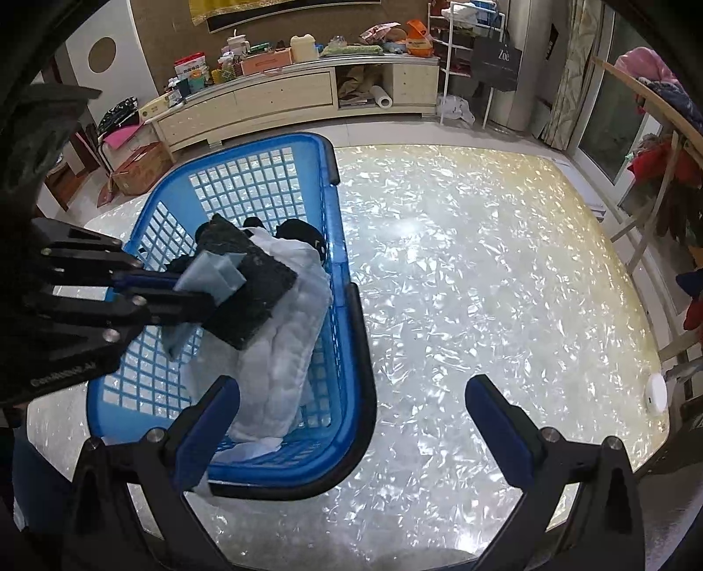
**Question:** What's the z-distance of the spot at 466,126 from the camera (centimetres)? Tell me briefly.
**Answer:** Estimated at 132.5 centimetres.

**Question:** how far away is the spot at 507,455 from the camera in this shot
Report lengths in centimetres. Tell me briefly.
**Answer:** Maybe 6.6 centimetres.

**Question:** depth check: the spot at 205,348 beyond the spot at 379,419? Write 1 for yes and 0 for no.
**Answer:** 0

